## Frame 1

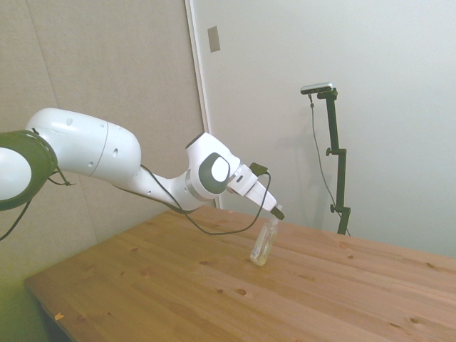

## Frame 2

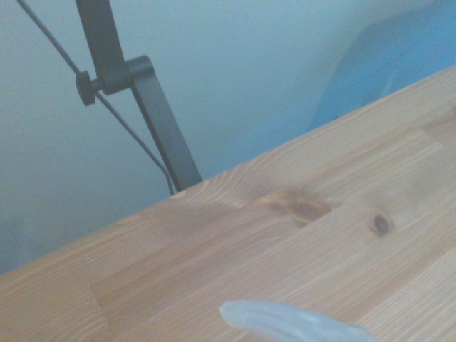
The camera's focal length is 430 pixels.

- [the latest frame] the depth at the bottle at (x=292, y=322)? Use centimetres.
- 30.2 cm
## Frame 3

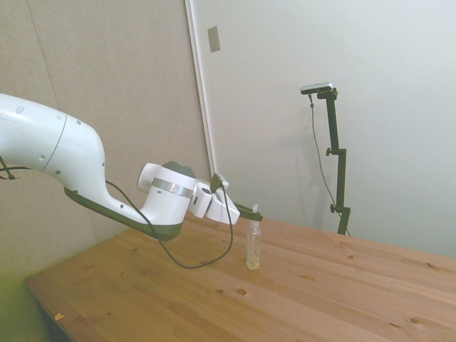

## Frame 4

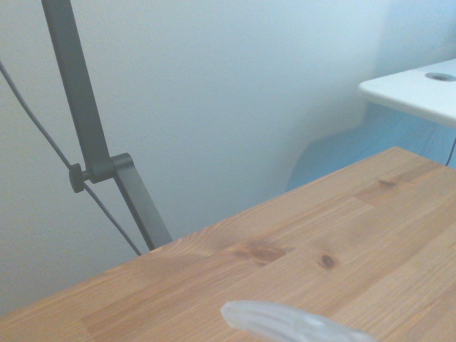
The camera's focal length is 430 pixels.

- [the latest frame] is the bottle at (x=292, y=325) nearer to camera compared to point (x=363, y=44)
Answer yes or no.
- yes
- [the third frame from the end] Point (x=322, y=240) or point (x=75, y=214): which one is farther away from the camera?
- point (x=75, y=214)
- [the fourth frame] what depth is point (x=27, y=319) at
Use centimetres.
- 35.6 cm
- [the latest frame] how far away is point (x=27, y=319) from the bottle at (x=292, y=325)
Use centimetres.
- 21.8 cm
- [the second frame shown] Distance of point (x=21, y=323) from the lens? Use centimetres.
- 29.3 cm
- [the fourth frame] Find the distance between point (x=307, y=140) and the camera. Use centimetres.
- 101.0 cm
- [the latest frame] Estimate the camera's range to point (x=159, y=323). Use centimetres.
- 35.8 cm
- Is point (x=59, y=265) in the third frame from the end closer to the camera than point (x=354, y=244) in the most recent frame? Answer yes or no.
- yes
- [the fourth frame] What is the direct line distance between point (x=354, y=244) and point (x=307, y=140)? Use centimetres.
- 57.1 cm
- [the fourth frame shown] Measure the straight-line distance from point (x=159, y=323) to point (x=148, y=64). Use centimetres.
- 44.4 cm
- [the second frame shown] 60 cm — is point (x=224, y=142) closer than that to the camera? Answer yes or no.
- no
